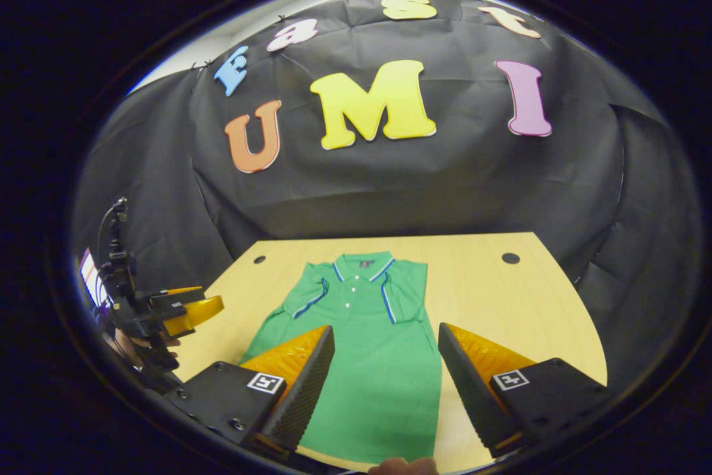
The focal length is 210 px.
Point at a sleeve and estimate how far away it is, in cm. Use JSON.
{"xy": [405, 282], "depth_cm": 48.7}
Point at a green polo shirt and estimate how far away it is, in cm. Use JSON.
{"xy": [358, 294], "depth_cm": 47.7}
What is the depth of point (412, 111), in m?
0.488
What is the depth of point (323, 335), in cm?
12.6
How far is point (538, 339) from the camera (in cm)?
27.6
